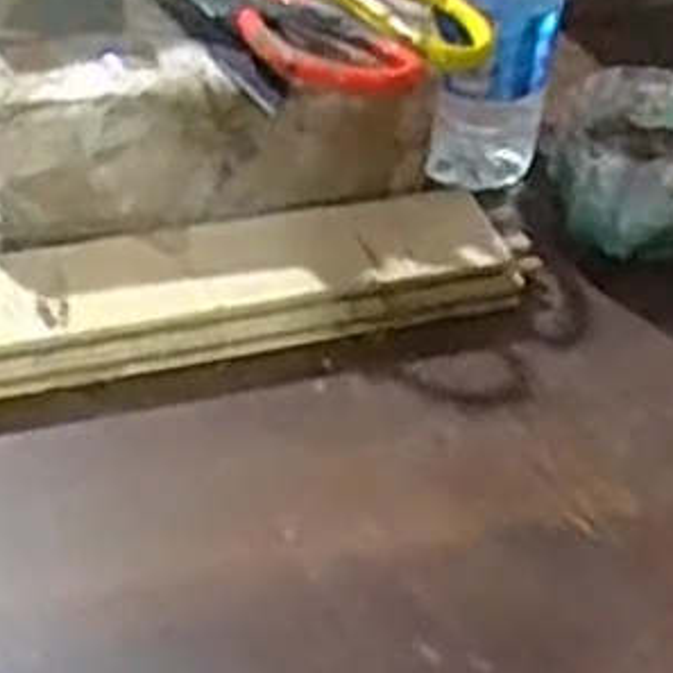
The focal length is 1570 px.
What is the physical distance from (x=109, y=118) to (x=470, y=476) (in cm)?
21.3

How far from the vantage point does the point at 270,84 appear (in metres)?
0.678

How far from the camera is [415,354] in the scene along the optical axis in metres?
0.707

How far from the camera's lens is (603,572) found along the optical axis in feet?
2.058

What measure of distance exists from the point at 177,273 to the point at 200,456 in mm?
85

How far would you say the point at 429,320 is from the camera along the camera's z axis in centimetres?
71.0

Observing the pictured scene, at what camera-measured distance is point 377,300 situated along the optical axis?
0.699 m

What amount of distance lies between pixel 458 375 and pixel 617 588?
0.432ft

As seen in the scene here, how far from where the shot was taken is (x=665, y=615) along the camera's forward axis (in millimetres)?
611

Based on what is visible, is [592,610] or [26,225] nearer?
[592,610]

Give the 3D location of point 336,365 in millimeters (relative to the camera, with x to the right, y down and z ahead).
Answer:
(0, 13, 699)

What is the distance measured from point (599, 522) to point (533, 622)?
2.56 inches

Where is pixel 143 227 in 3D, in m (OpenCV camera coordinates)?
(-0.085, -0.048, 0.698)

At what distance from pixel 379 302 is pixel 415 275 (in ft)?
0.066

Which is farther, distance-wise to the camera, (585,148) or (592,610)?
(585,148)

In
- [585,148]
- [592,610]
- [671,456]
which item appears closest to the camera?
[592,610]

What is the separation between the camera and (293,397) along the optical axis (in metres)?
0.684

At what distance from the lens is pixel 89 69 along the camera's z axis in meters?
0.664

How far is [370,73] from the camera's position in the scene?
672mm

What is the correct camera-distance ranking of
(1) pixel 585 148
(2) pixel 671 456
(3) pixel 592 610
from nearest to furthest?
1. (3) pixel 592 610
2. (2) pixel 671 456
3. (1) pixel 585 148

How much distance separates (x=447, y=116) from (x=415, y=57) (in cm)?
8.6

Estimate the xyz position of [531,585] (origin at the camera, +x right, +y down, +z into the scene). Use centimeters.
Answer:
(7.7, 9.8, 61.6)
